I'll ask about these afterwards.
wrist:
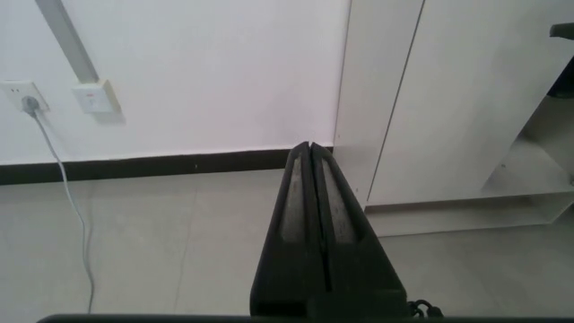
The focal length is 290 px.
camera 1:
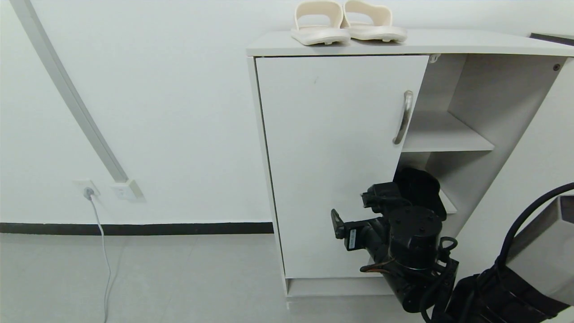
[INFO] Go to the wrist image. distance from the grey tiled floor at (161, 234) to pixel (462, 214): 26.0in
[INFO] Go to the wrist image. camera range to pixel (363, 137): 19.3in
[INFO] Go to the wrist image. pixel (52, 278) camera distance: 21.8in
